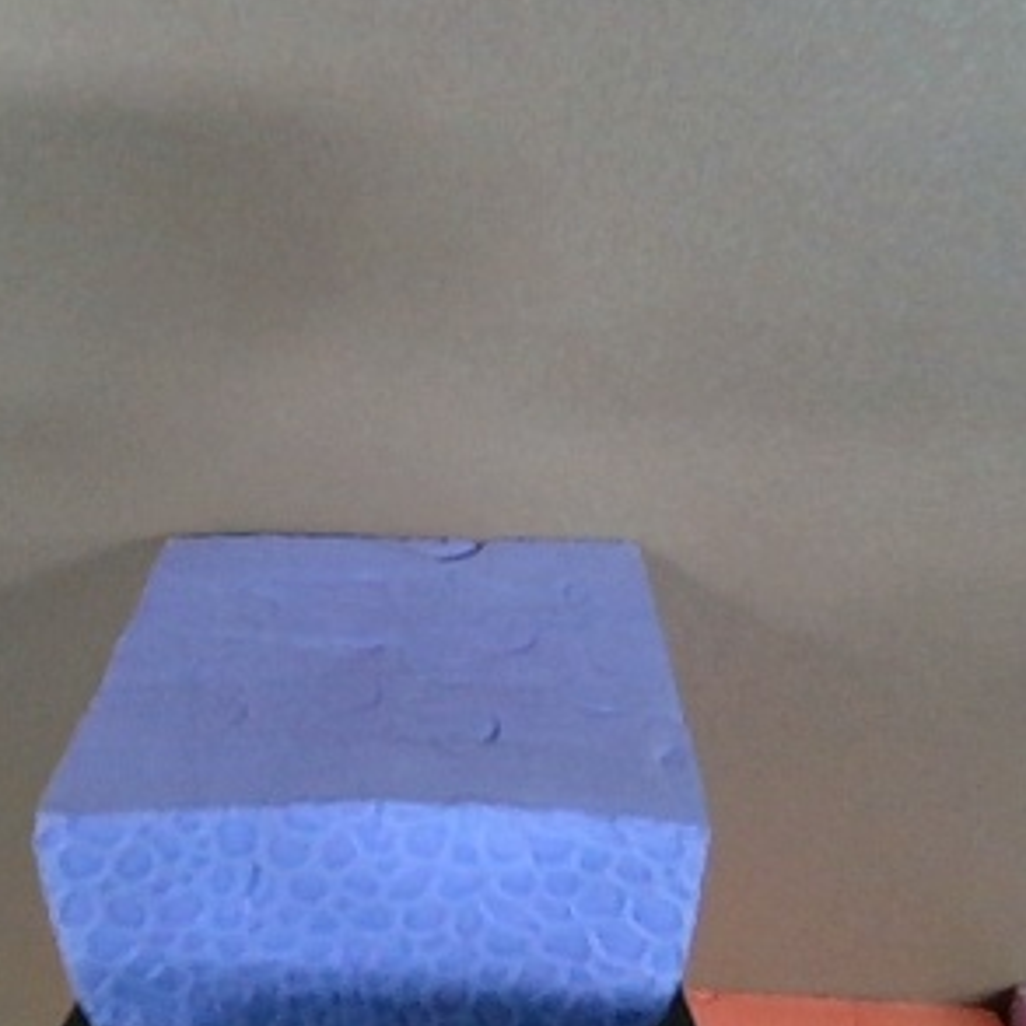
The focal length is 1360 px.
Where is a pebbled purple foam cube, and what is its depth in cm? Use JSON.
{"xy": [376, 817], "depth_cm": 11.5}
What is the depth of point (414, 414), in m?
0.166
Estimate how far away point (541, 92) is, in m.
0.152
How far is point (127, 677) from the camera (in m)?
0.135
